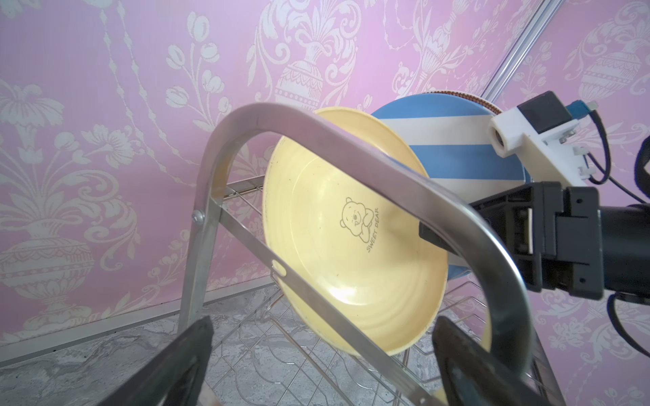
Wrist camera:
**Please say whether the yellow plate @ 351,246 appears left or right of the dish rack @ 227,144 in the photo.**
right

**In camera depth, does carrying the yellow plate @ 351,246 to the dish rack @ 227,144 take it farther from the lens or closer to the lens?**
closer

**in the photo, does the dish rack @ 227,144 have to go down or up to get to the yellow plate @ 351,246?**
down

